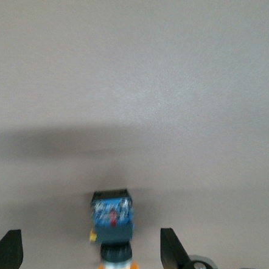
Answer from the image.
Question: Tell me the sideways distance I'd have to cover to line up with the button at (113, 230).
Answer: Right: 17 mm.

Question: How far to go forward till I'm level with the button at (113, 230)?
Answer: 32 mm.

